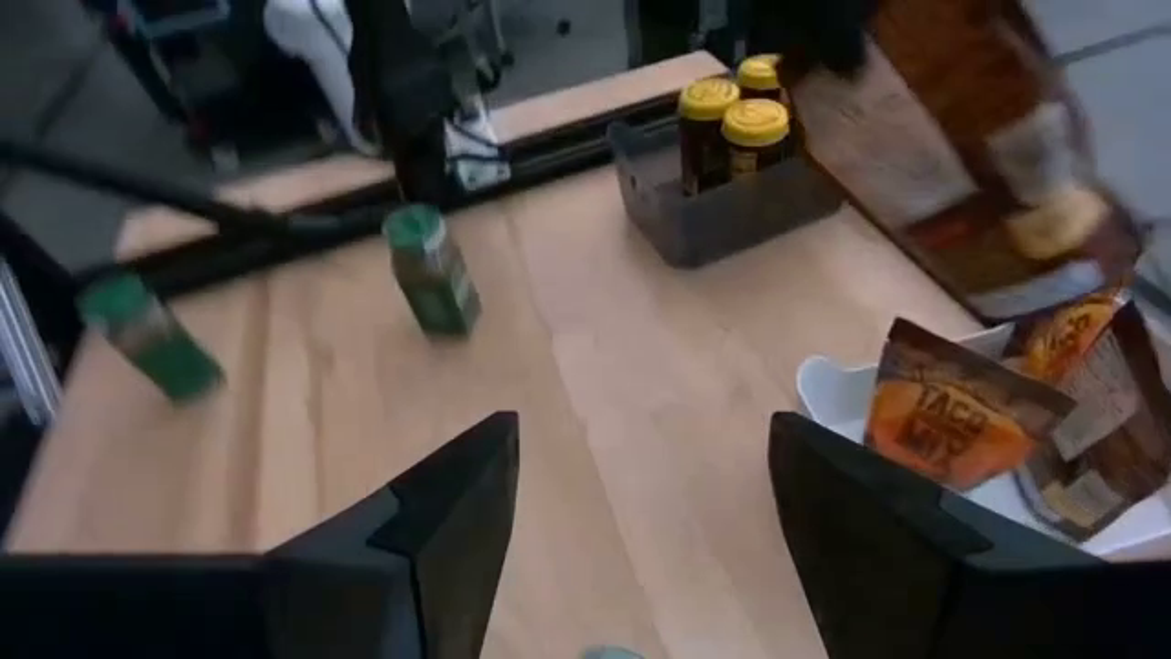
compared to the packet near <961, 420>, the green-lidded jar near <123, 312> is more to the left in this shot.
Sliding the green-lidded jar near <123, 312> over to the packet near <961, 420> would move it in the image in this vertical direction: down.
